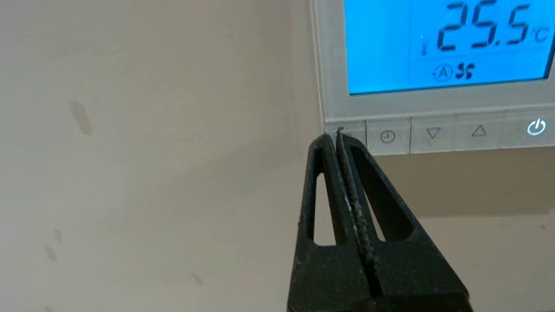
Q: In terms of distance to the camera, which is greater: the surface at <438, 115> or the surface at <257, 171>? Reply in plain English.
A: It would be the surface at <257, 171>.
Q: which one closer to camera, the surface at <543, 50> or the surface at <286, 263>? Reply in plain English.
A: The surface at <543, 50>, by the look of it.
Q: When you look at this photo, can you tell me which of the two, the surface at <200, 107> or the surface at <402, 79>, is positioned farther away from the camera that took it? Reply in plain English.
A: The farther one is the surface at <200, 107>.
Q: How far does the camera sit from the surface at <522, 189>? Reply in plain English.
A: Looks like 12.8 cm.
Q: How far apart are the surface at <286, 263> and the surface at <257, 171> in real space, point to point? Reply in plain English.
A: The distance is about 5.6 cm.
